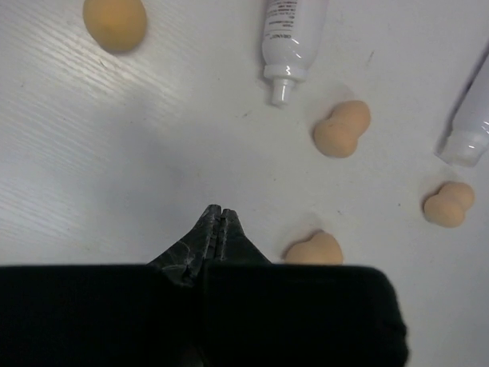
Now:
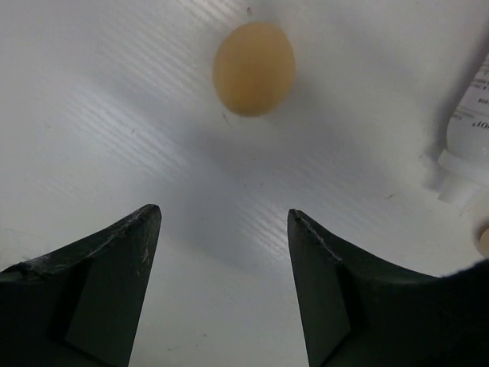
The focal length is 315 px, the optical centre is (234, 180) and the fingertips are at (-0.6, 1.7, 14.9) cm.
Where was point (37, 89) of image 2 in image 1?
out of view
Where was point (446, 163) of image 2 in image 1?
[268, 73]
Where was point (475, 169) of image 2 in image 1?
[284, 67]
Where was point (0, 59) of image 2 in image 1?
out of view
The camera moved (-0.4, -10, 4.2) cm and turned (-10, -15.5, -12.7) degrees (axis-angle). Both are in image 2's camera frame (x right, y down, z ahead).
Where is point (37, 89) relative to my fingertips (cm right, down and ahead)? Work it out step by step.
Same point in image 1: out of view, so can't triangulate
Depth by eye ≈ 17.8 cm
Right of the camera = (x - centre x) * depth / focal length = (37 - 234) * 17.8 / 315 = -11.1 cm
Down from the camera = (y - centre y) * depth / focal length = (89 - 180) * 17.8 / 315 = -5.1 cm
Offset = (right, down, depth) - fingertips = (-11.1, -5.1, 17.8) - (-0.6, 1.7, 14.9) = (-10.5, -6.8, 2.9) cm
Is that point where the fingertips would close? no
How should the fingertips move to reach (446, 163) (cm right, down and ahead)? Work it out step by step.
Same point in image 1: (268, 73)
Lens distortion: small
Corrected for the turn = (268, 73) rotated by (10, 15.5, 12.7) degrees = (400, 17)
Disparity in y = 17 - 163 = -146 px
Pixels from centre = 17 - 180 = -163 px
Depth = (focal length * move down - pixels from centre * move ahead) / disparity = (315 * (-10) - (-163) * 4.2) / (-146) = (-3150 - (-684.6)) / (-146) = -2465.4 / (-146) = 16.9 cm
Right of the camera ≈ 11.6 cm
Down from the camera ≈ -0.9 cm
Offset = (right, down, depth) - fingertips = (11.6, -0.9, 16.9) - (-0.6, 1.7, 14.9) = (12.2, -2.6, 2.0) cm
Is that point where the fingertips would close? no
